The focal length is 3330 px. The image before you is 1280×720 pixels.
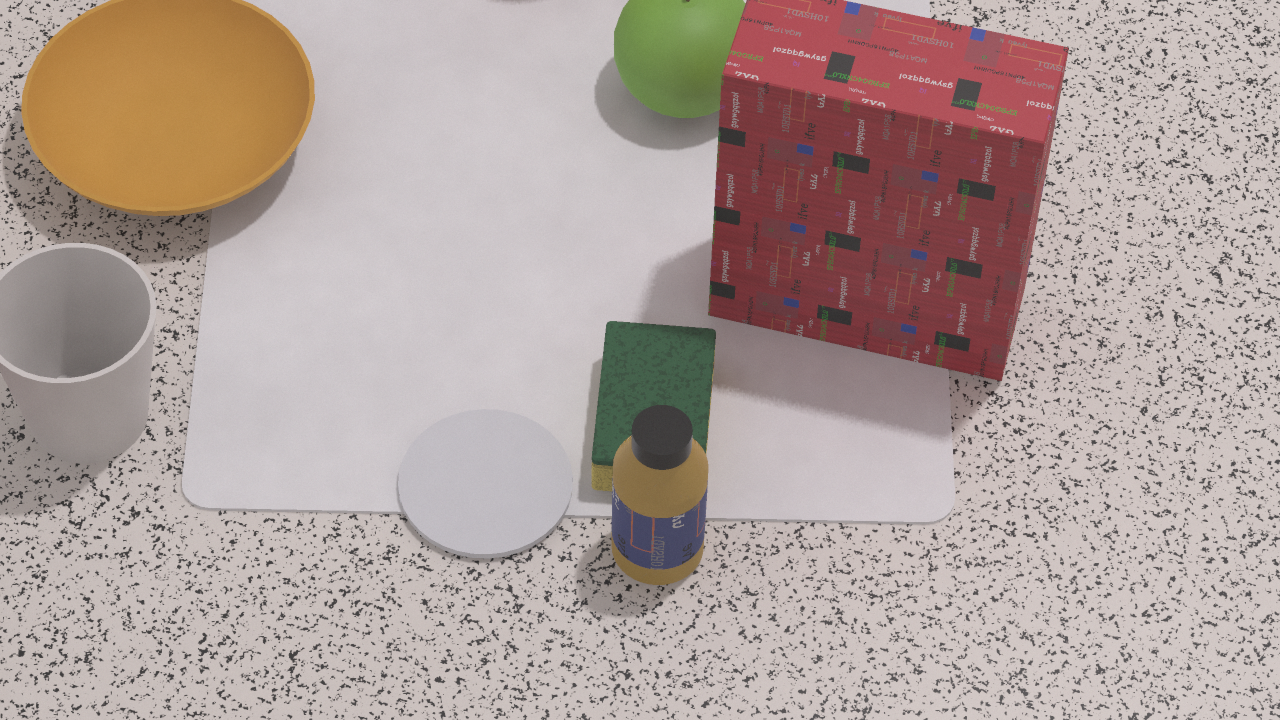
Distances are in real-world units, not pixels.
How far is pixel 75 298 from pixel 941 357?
1.505 feet

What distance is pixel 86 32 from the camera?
1.875 metres

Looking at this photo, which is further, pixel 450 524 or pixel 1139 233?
pixel 1139 233

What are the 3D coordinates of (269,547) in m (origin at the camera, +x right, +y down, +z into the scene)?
(-0.191, 0.097, 1.714)

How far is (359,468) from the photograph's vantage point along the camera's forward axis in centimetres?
174.1

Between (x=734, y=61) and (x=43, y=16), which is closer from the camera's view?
(x=734, y=61)

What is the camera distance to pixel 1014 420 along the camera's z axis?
176.9 centimetres

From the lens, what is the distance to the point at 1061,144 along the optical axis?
1.881 meters

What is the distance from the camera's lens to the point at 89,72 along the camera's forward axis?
1877 millimetres

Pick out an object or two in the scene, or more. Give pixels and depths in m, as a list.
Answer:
- bowl (168, 103): 1.879 m
- cup (78, 335): 1.756 m

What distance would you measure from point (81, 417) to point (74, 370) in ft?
0.269

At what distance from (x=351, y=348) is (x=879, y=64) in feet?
1.108

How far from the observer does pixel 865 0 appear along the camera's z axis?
76.37 inches

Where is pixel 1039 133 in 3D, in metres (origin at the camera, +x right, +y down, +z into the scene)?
(0.195, -0.110, 1.622)

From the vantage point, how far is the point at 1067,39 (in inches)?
75.89

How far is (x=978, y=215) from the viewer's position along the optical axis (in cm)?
167.5

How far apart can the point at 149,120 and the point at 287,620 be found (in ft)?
1.110

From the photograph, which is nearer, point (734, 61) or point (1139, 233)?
point (734, 61)
